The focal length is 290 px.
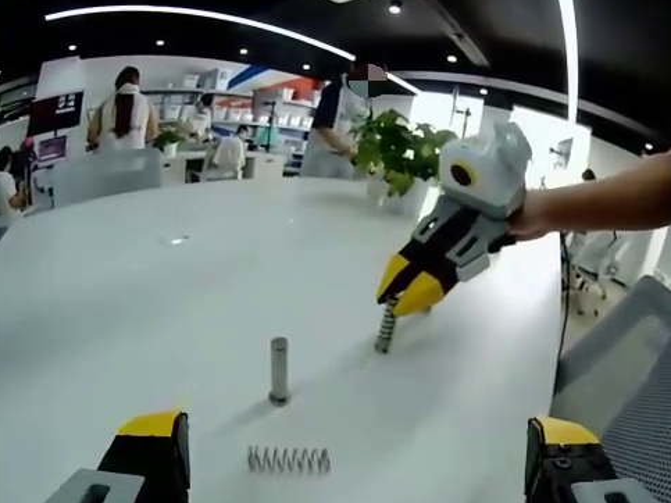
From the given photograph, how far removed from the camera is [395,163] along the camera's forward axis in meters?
0.844

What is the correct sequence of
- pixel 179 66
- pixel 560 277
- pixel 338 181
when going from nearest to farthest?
pixel 560 277
pixel 338 181
pixel 179 66

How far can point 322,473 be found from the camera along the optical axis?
0.146 meters

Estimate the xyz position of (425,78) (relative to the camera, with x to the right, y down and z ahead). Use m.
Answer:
(1.687, -3.534, 4.985)

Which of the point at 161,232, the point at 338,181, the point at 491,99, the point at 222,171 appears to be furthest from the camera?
the point at 491,99

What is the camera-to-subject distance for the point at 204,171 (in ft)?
8.673

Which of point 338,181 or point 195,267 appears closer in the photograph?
point 195,267

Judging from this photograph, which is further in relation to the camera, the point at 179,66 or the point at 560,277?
the point at 179,66

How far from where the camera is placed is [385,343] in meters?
0.271

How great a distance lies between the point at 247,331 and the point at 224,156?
274.4 centimetres

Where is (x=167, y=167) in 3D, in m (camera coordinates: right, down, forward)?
(-1.570, -0.812, 2.349)

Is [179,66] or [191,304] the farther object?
[179,66]

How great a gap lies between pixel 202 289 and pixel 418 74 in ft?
19.635

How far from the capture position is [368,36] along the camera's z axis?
13.436 ft

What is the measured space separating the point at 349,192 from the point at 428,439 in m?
1.082

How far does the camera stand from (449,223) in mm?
273

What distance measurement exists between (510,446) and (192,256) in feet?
1.539

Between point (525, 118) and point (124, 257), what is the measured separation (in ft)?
18.887

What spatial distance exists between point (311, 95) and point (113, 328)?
19.392 feet

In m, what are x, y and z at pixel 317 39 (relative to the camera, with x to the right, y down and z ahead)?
(-0.433, -3.872, 4.343)

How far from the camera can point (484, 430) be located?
0.182 meters

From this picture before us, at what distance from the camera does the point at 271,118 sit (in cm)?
392.5

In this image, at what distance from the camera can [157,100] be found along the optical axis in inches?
146.48
